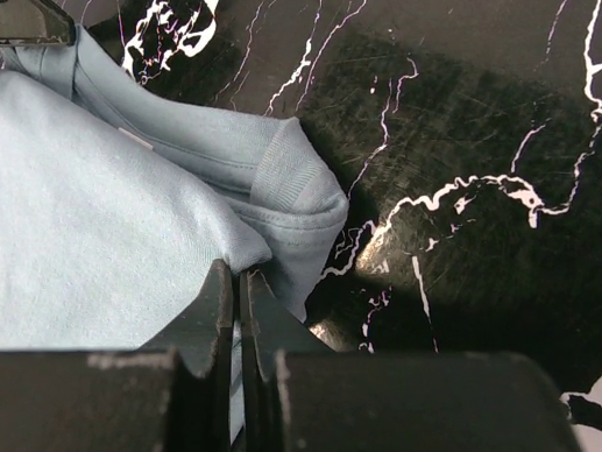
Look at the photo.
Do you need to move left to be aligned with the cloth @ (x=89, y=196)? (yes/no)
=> Yes.
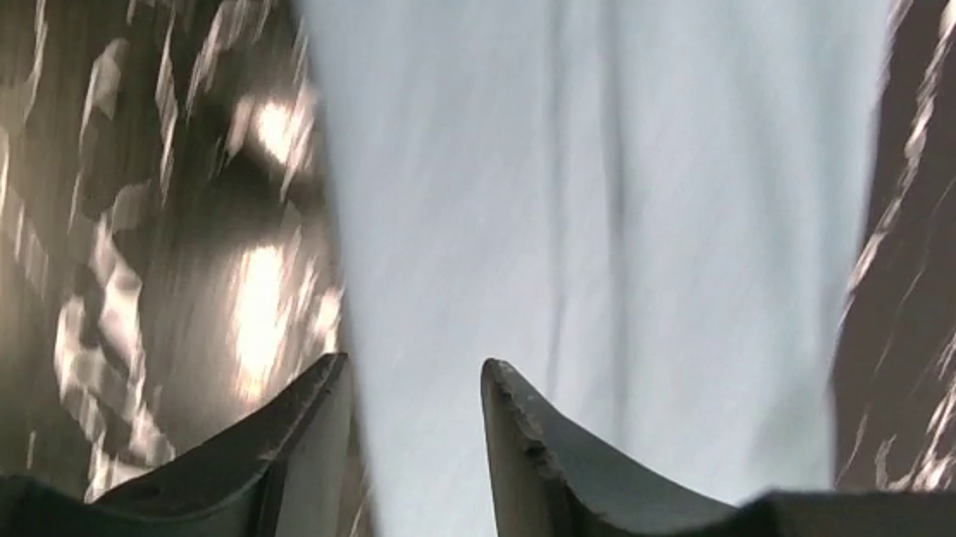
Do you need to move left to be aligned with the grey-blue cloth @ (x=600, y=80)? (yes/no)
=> No.
